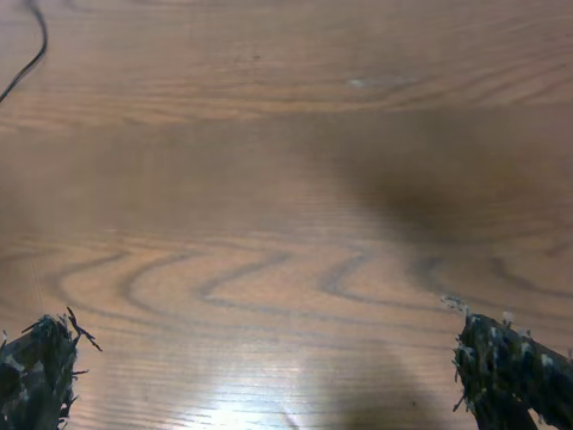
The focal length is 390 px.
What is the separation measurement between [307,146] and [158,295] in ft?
0.82

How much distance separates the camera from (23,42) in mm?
597

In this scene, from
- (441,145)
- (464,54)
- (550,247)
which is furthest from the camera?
(464,54)

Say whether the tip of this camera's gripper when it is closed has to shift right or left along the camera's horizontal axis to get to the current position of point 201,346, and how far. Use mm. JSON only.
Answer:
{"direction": "left", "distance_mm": 85}

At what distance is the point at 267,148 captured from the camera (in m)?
0.48

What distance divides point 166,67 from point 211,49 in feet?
0.23

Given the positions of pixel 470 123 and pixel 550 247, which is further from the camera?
pixel 470 123

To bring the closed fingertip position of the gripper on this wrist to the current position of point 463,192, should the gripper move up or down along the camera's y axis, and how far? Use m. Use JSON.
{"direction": "up", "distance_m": 0.059}

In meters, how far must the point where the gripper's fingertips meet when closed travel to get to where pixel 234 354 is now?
0.34

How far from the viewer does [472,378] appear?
9.2 cm

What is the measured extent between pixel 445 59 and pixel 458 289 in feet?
0.94

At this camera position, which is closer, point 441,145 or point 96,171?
point 441,145

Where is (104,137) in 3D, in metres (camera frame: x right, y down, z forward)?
(-0.252, -0.106, 0.516)

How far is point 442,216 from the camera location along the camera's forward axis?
43.2 cm

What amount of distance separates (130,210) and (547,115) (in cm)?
50.2

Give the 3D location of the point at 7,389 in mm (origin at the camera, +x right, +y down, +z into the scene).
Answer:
(-52, 33, 68)

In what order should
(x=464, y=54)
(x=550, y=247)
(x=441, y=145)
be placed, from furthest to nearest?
(x=464, y=54), (x=441, y=145), (x=550, y=247)

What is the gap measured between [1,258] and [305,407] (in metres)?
0.42

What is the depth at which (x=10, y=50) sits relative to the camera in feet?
1.95

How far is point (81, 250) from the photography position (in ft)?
1.52

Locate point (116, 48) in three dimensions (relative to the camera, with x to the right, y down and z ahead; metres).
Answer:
(-0.260, -0.254, 0.568)

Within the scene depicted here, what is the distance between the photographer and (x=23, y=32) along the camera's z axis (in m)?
0.60

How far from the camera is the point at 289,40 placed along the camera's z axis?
1.754ft

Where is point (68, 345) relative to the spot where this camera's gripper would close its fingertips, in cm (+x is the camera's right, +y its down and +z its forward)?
(-4.5, -0.3, -0.5)

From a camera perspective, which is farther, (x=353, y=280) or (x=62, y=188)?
(x=62, y=188)

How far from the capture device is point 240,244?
1.461ft

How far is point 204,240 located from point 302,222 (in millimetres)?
116
